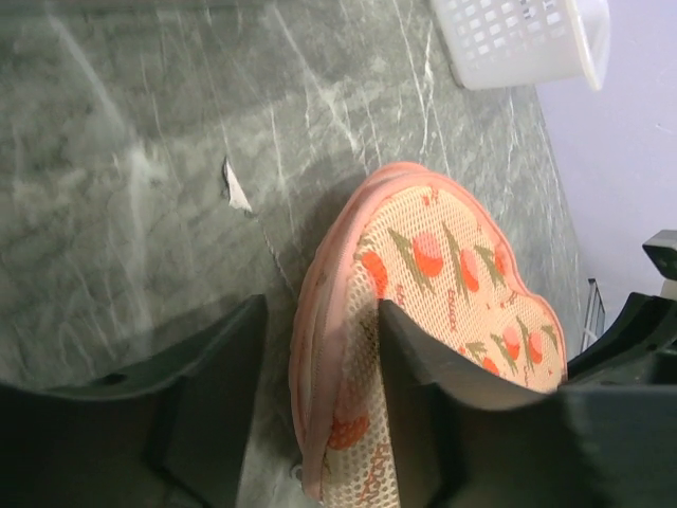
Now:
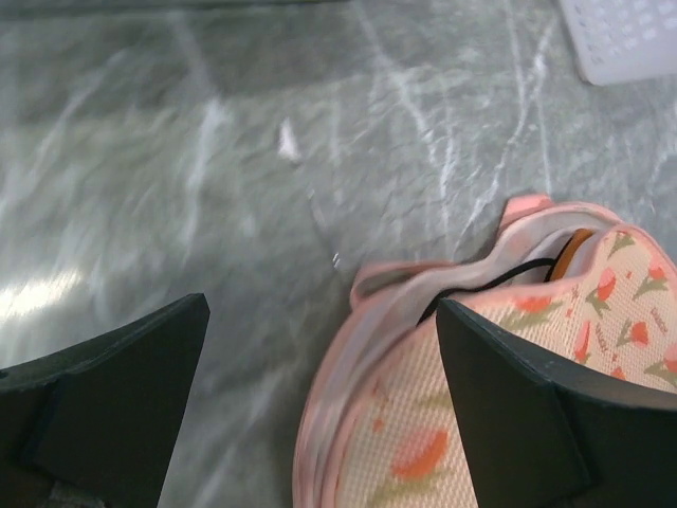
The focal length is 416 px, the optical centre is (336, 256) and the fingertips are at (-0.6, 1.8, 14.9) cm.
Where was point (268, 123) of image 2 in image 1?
[209, 168]
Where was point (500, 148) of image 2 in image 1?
[416, 159]
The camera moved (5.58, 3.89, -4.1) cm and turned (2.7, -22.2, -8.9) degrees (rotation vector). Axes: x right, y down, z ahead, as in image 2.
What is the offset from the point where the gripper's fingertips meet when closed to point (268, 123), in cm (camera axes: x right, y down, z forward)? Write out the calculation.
Same point in image 1: (209, 168)
Lens distortion: small
Without the rotation = (209, 168) rotated by (-2.7, 22.2, 8.9) degrees = (387, 186)
Parallax in x = 387 − 268 = 119 px
Pixels from centre = 387 − 336 = 51 px
Depth = (focal length × move right − pixels from centre × move ahead) / parallax = (416 × 5.58 − 51 × (-4.1)) / 119 = (2321.28 − (-209.1)) / 119 = 2530.38 / 119 = 21.3 cm
Right of the camera = (x − centre x) × depth / focal length = (268 − 336) × 21.3 / 416 = -3.5 cm
Down from the camera = (y − centre y) × depth / focal length = (123 − 256) × 21.3 / 416 = -6.8 cm
From the fingertips = (right, down, depth) − fingertips = (-3.5, -6.8, 21.3) − (-0.6, 1.8, 14.9) = (-2.9, -8.6, 6.4) cm
Between the fingers? no
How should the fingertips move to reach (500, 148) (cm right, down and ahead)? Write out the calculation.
Same point in image 1: (416, 159)
Lens distortion: small
Without the rotation = (416, 159) rotated by (-2.7, 22.2, 8.9) degrees = (621, 194)
Parallax in x = 621 − 500 = 121 px
Pixels from centre = 621 − 336 = 285 px
Depth = (focal length × move right − pixels from centre × move ahead) / parallax = (416 × 5.58 − 285 × (-4.1)) / 121 = (2321.28 − (-1168.5)) / 121 = 3489.78 / 121 = 28.8 cm
Right of the camera = (x − centre x) × depth / focal length = (500 − 336) × 28.8 / 416 = 11.4 cm
Down from the camera = (y − centre y) × depth / focal length = (148 − 256) × 28.8 / 416 = -7.5 cm
From the fingertips = (right, down, depth) − fingertips = (11.4, -7.5, 28.8) − (-0.6, 1.8, 14.9) = (12.0, -9.3, 13.9) cm
Between the fingers? no
